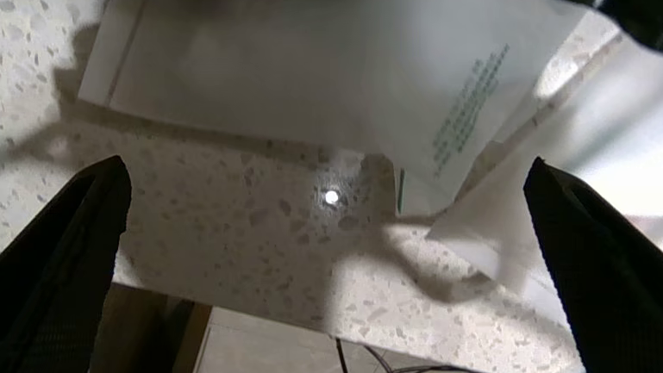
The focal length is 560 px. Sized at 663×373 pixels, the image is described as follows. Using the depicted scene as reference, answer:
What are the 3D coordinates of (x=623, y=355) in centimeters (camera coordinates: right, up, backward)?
(4.9, -2.8, -9.7)

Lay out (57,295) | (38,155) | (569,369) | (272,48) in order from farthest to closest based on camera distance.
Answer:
1. (569,369)
2. (38,155)
3. (272,48)
4. (57,295)

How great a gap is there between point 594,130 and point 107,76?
125 millimetres

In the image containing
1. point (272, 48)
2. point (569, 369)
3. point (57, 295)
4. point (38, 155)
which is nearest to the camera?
point (57, 295)

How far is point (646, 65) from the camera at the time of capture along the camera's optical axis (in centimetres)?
13.8

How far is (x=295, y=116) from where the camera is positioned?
14.3 centimetres

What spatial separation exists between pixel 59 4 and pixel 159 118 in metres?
0.04

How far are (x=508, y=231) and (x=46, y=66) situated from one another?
133mm

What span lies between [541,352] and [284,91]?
125 millimetres

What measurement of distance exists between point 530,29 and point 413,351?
0.370 ft

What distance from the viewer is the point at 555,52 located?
0.444 ft

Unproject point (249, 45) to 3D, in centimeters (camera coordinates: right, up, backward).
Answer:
(-2.0, 3.4, -13.6)

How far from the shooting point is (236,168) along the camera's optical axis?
0.16 m

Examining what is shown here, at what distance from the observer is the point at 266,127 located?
0.483 feet

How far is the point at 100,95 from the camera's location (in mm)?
147

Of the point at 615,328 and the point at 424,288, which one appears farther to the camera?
the point at 424,288

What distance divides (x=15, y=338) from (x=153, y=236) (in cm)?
9.6

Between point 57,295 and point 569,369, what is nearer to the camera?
point 57,295

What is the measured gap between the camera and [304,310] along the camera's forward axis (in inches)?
7.37

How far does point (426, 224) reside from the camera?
166 millimetres

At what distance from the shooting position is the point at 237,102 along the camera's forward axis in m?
0.14

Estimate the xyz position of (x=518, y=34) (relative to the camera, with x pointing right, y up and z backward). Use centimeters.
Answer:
(4.2, 3.4, -13.1)

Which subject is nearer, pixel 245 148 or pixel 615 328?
pixel 615 328
